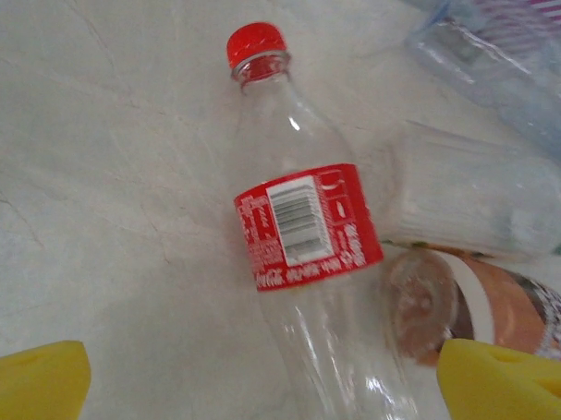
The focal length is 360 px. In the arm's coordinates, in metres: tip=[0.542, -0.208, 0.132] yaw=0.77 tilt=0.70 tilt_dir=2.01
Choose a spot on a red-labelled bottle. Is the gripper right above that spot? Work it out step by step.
Red-labelled bottle: pixel (315, 253)
Spot straight below the gripper: (209, 327)
Error right in the image ~ 0.033 m
Error up in the image ~ 0.033 m
Image right, in the arm's axes = (cos(yaw), sin(yaw)) = (cos(0.77), sin(0.77)) = (0.718, 0.696)
Image up, in the arm's axes = (-sin(yaw), cos(yaw)) = (-0.696, 0.718)
Move = error right * image right + error up * image up = 0.033 * (0.718, 0.696) + 0.033 * (-0.696, 0.718) = (0.001, 0.047) m
Goal = tip + move = (0.542, -0.208) + (0.001, 0.047) = (0.543, -0.161) m
Length of the move = sqrt(0.001**2 + 0.047**2) = 0.047 m
Lined up (within 0.02 m)? 0.047 >= 0.02, so no
